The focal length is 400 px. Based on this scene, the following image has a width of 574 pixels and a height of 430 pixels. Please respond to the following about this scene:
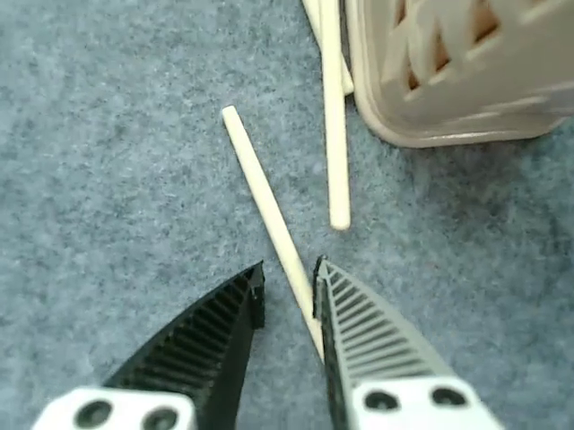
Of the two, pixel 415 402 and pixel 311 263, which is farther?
pixel 311 263

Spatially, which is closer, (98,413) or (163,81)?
(98,413)

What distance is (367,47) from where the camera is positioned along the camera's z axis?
14.5 cm

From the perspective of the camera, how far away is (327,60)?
0.456 feet

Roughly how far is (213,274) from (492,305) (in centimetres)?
10.3

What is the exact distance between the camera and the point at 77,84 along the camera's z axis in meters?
0.143

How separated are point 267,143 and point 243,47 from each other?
0.118 ft

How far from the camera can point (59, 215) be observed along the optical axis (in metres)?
0.142

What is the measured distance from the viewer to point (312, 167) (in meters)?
0.148

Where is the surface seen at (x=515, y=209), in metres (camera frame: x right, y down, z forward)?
(0.085, -0.002, 0.151)

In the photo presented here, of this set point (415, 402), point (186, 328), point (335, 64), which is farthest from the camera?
point (335, 64)

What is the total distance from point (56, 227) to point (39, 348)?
42mm

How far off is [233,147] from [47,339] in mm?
93

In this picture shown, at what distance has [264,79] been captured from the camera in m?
0.147

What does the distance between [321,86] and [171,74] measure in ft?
0.177

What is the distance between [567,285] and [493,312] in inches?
1.18

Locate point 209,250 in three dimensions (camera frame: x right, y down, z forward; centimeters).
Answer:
(-2.8, 1.3, 14.5)

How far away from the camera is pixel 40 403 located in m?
0.141

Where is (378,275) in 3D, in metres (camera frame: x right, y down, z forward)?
(0.034, 0.022, 0.148)

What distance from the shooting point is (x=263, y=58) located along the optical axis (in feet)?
0.484

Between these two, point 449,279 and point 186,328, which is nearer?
point 186,328

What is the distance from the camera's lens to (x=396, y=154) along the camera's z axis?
0.490 ft

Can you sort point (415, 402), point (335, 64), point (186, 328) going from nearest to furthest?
1. point (415, 402)
2. point (186, 328)
3. point (335, 64)
